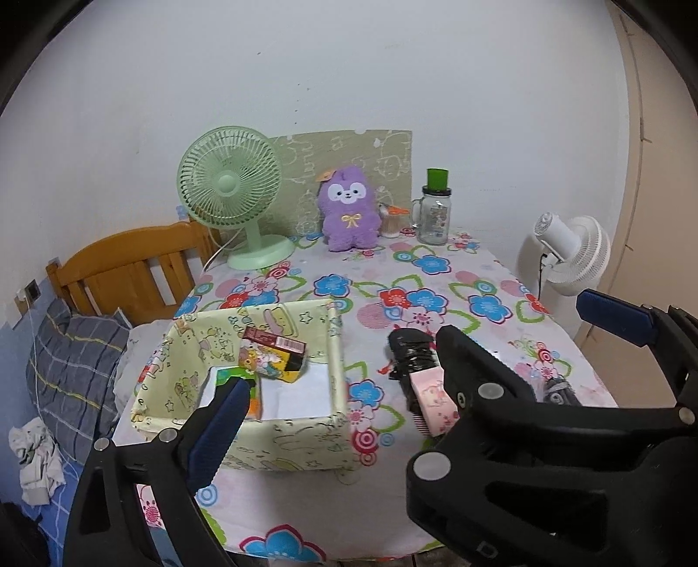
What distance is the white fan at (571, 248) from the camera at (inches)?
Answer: 24.1 in
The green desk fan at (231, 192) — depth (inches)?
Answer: 17.2 in
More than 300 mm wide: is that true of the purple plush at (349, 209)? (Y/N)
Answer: N
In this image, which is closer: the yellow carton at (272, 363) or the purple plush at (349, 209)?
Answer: the yellow carton
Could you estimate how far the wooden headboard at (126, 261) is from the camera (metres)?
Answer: 0.662 m
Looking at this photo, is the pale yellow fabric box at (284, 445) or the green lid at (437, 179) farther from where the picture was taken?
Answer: the green lid
